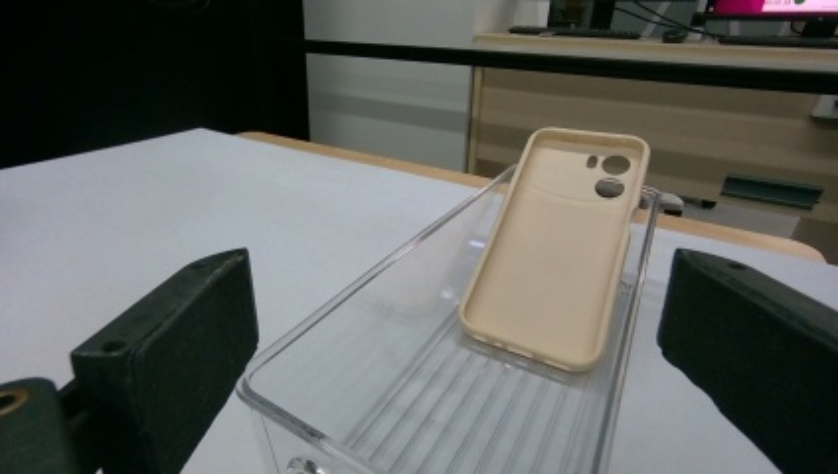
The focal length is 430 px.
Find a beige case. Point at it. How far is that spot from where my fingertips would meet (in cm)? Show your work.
Where the fingertips would meet: at (451, 261), depth: about 11.2 cm
Beige case: at (536, 307), depth: about 24.3 cm
Forward = object depth - fingertip depth = 24.3 - 11.2 = 13.1 cm
Right of the fingertips: about 5.8 cm
Down from the fingertips: about 3.4 cm
Distance = sqrt(forward^2 + right^2 + down^2) = sqrt(13.1^2 + 5.8^2 + 3.4^2) = 14.7 cm
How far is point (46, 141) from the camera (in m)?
1.125
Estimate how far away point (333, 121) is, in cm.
183.6
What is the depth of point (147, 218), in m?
0.386
